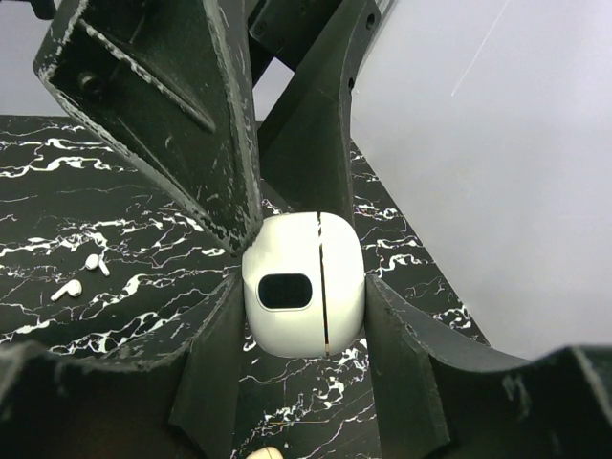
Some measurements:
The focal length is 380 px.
[request] In this picture, how far from the camera is pixel x=80, y=243?
[reply] Measured from the camera, pixel x=80, y=243 is 47.4 cm away.
[request] How far is pixel x=224, y=329 from where the picture was taken?
[reply] Pixel x=224, y=329 sits 10.0 cm from the camera.
[request] Distance of pixel x=286, y=428 from the lens?
[reply] Relative to the camera, pixel x=286, y=428 sits at a depth of 43.9 cm.
[request] So which is further, pixel x=313, y=322 or pixel x=197, y=156?
[reply] Comparing how far pixel x=313, y=322 and pixel x=197, y=156 are from the camera, the farther is pixel x=313, y=322.
[request] Need depth of pixel x=428, y=332 from the camera.
[reply] In this image, the depth of pixel x=428, y=332 is roughly 8.6 cm.
[request] Camera distance of pixel x=587, y=54?
[reply] From where the picture was taken, pixel x=587, y=54 is about 47.3 cm away.
[request] How far is it from pixel x=313, y=322 over to pixel x=587, y=54?
[reply] The vector from pixel x=313, y=322 to pixel x=587, y=54 has a length of 55.7 cm.
